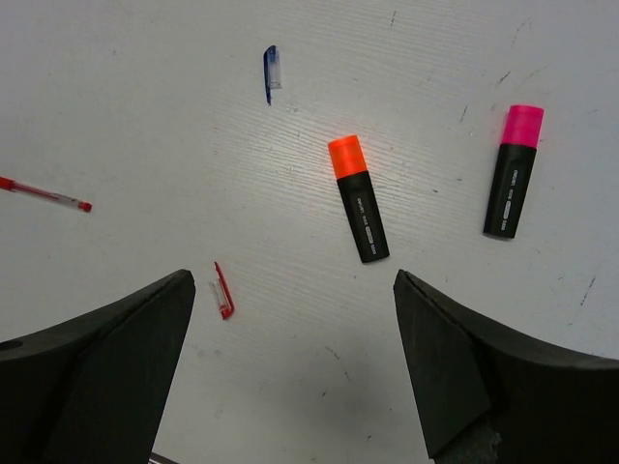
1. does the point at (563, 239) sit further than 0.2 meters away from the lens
yes
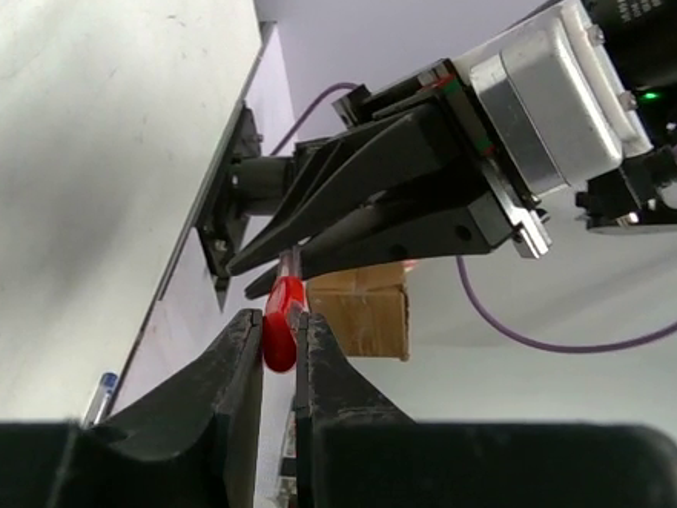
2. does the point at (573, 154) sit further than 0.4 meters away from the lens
no
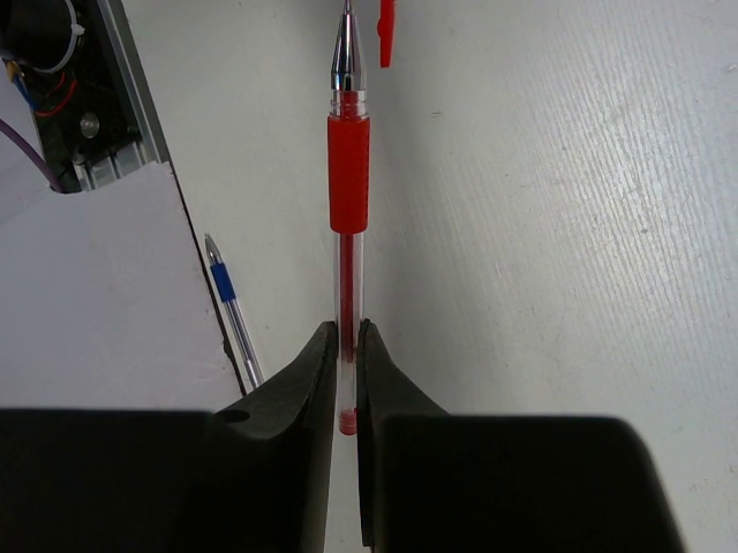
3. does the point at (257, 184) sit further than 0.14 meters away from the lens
yes
